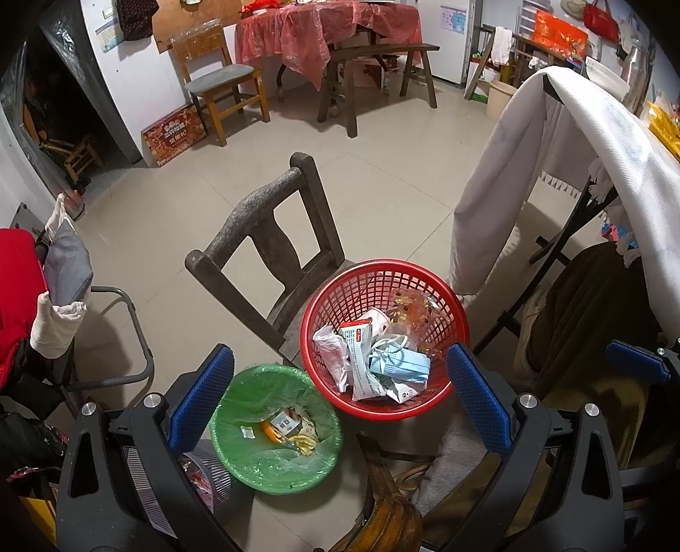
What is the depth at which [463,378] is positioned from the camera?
0.087 metres

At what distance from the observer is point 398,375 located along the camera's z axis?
0.979ft

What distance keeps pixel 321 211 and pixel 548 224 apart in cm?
109.6

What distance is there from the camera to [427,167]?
112.7 centimetres

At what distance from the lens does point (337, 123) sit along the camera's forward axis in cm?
139.8

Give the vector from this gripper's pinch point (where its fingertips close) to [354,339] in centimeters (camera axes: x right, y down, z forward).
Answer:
(1.7, 4.8, 18.3)

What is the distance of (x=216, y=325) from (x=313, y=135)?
3.687 ft

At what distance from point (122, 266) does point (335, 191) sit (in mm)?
1072

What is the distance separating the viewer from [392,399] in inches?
11.95

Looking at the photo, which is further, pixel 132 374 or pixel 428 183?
pixel 428 183

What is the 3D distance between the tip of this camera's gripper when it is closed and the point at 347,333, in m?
0.196

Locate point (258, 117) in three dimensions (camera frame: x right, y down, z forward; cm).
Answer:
(-57.9, -108.4, 154.6)

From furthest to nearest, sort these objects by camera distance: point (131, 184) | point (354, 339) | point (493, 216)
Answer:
point (131, 184) > point (354, 339) > point (493, 216)

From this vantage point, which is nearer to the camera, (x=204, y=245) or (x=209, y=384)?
(x=209, y=384)

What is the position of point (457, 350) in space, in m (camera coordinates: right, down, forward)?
(0.048, 0.032, 0.096)

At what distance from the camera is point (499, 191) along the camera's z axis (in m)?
0.217

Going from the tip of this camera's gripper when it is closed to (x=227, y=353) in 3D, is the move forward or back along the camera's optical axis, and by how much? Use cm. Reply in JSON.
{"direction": "back", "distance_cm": 2.7}

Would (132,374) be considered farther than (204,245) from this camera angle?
No

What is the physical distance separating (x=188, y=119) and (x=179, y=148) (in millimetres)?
214

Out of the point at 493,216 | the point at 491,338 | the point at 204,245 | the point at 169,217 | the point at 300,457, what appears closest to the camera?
the point at 493,216

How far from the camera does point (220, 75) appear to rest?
3.527 ft

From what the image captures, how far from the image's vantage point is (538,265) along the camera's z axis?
81.1 cm

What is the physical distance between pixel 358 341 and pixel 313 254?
1.985ft

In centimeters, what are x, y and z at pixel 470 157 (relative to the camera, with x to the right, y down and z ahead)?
(69.0, -60.6, 117.6)

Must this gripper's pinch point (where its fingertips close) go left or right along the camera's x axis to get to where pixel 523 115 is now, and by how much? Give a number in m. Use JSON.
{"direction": "right", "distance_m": 0.118}

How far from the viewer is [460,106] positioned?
1.557 meters

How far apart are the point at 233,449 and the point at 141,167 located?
6.489 ft
